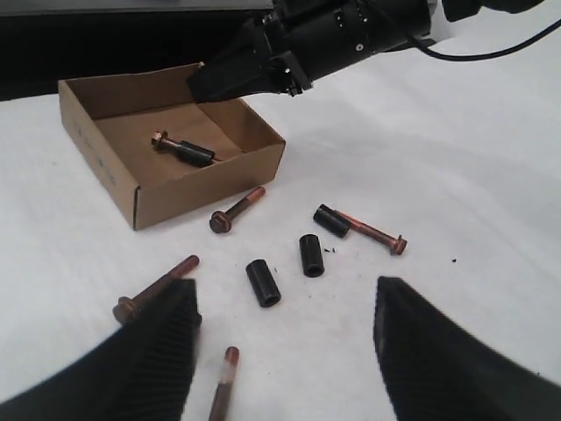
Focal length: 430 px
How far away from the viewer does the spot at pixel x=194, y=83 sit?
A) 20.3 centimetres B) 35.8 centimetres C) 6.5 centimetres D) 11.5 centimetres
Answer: B
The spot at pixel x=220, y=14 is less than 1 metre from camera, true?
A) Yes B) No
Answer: A
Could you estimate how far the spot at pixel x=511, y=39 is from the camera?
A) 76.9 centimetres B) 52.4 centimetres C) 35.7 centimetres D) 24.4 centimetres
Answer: A
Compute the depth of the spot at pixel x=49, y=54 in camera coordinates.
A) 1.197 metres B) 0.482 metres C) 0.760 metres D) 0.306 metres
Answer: B
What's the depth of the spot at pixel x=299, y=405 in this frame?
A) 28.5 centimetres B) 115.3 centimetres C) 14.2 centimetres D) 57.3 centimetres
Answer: A
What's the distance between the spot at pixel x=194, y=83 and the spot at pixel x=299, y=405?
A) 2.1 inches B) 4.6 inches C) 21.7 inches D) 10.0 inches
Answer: D
